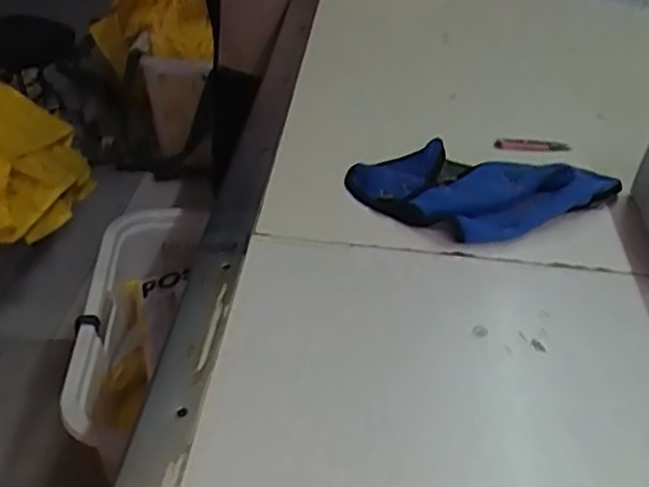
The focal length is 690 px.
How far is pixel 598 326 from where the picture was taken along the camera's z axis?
690 millimetres

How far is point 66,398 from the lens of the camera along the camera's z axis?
3.672 ft

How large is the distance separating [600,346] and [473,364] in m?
0.127

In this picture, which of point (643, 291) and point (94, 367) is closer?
point (643, 291)

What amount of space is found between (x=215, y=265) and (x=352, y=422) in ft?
0.786

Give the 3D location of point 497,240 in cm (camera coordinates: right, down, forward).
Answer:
(19.8, -0.4, 78.9)

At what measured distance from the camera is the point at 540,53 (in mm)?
1698

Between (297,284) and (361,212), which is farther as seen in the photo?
(361,212)

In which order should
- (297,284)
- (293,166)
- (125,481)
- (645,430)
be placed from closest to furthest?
(125,481), (645,430), (297,284), (293,166)

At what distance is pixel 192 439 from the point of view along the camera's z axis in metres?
0.552

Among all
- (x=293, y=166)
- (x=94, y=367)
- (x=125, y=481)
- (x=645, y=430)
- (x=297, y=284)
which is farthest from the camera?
(x=293, y=166)

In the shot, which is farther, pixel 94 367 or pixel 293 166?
pixel 293 166

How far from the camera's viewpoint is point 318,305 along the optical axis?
71.2cm

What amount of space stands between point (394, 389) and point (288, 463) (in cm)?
12.1

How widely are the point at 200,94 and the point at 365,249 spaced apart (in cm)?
216.5

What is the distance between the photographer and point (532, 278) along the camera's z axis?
74.4 cm

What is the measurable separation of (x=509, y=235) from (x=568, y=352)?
18.3cm

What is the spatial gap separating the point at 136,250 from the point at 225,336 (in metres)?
1.024

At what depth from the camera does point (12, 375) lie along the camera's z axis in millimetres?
1682

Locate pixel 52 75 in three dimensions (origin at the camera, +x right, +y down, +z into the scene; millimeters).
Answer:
(-908, -561, 2300)

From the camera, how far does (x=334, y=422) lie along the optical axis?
598 mm

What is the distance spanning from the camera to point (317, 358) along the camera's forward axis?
655mm

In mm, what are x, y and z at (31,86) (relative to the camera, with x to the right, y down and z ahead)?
(-1028, -551, 2417)
